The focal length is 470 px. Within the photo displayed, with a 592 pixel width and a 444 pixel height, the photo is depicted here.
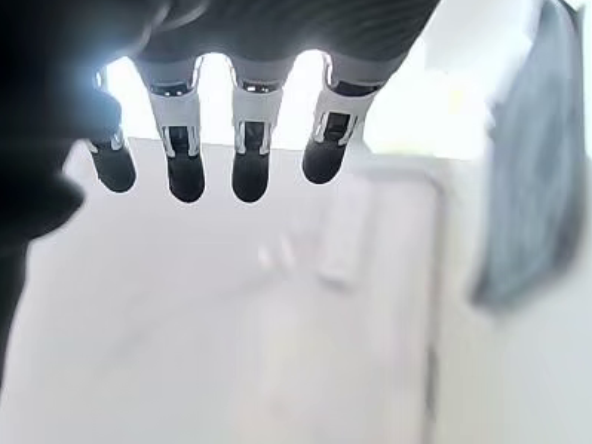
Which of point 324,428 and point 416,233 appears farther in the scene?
point 416,233

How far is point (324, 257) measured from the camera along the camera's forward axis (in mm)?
898

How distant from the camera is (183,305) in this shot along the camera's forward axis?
87.3 centimetres

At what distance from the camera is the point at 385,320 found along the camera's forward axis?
858mm

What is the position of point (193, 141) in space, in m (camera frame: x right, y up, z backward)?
(-0.034, 0.026, -0.152)

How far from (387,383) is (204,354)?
32.1 centimetres

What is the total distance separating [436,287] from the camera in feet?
2.89

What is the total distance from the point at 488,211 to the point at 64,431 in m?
0.76

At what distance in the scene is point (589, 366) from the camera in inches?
13.63

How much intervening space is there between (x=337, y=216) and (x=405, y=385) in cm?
32.7

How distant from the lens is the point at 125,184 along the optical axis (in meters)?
0.18

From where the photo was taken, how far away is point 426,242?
3.027ft

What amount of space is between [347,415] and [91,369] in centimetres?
46.9

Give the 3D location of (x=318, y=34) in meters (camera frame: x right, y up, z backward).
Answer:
(0.003, 0.031, -0.083)

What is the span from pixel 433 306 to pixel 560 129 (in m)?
0.46

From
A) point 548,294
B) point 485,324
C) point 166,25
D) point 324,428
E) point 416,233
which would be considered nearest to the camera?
point 166,25

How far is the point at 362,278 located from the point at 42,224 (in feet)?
2.81

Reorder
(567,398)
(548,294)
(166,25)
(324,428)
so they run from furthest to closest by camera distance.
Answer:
(324,428), (548,294), (567,398), (166,25)

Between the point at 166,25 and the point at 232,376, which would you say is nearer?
the point at 166,25

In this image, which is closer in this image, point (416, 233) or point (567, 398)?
point (567, 398)

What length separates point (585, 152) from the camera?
411 millimetres

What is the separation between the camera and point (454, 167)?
0.96m

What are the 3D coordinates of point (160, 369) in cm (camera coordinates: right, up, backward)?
(-24.6, -27.1, -81.5)
